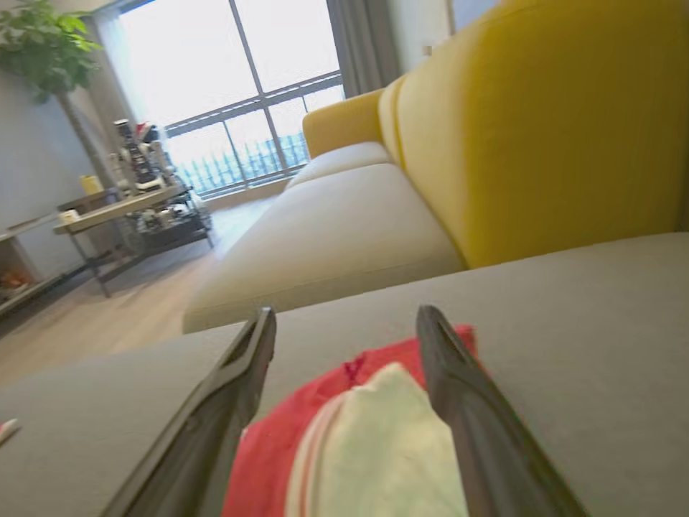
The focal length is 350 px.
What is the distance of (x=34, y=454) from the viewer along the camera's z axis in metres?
0.311

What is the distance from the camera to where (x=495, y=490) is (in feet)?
0.190

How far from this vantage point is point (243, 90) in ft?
12.323

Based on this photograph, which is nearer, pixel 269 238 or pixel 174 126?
pixel 269 238

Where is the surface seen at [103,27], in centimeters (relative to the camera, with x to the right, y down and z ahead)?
(-230.0, -220.7, 344.0)

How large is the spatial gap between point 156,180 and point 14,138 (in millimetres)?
1066

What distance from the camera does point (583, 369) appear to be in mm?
246

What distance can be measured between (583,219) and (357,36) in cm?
337.9

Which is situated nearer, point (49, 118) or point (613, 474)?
point (613, 474)

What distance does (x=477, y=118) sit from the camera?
0.525 metres

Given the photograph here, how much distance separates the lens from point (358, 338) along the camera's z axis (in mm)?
349

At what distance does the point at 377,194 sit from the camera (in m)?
1.040

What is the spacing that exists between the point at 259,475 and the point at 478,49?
0.566m

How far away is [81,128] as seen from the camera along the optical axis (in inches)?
119.83

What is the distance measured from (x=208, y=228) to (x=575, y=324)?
8.711ft

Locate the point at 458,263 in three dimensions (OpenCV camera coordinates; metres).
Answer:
(0.205, 0.009, 0.644)

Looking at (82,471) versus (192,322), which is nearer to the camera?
(82,471)

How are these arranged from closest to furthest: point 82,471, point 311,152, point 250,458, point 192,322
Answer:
point 250,458 → point 82,471 → point 192,322 → point 311,152

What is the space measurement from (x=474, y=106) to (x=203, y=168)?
4.013 meters

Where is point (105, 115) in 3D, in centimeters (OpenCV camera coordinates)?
(-240.0, -143.3, 360.6)

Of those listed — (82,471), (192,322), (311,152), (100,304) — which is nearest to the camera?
(82,471)

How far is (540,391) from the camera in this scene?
0.779 ft

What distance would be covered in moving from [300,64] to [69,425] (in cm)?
387.9
